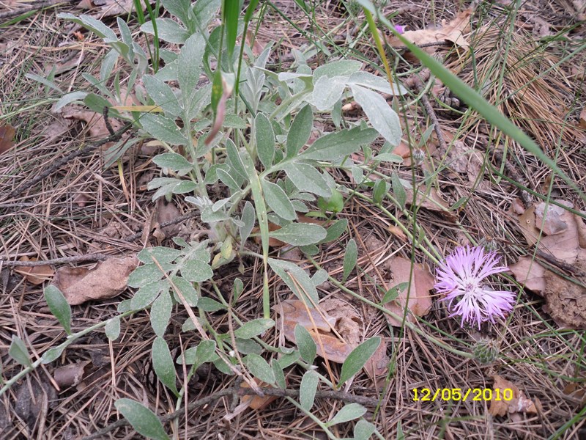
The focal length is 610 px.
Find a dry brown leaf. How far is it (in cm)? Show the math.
Position in the image: (95, 280)
Endpoints: (59, 289), (137, 265)
Size in the image = √((137 − 59)² + (289 − 265)²) = 82 px
Physical size ≈ 5.0 cm
Depth = focal length × physical size / size in the image = 610 × 5.0 / 82 = 37.2 cm
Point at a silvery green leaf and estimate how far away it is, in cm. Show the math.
Position in the image: (190, 69)
Endpoints: (186, 113), (194, 34)
Size in the image = √((194 − 186)² + (113 − 34)²) = 79 px
Physical size ≈ 4.6 cm
Depth = focal length × physical size / size in the image = 610 × 4.6 / 79 = 35.5 cm
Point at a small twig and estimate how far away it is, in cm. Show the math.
Position in the image: (68, 159)
Endpoints: (8, 194), (131, 124)
Size in the image = √((131 − 8)² + (194 − 124)²) = 142 px
Physical size ≈ 9.8 cm
Depth = focal length × physical size / size in the image = 610 × 9.8 / 142 = 42.1 cm
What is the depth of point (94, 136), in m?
0.446
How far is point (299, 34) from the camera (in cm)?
52.5
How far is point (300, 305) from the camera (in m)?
0.380
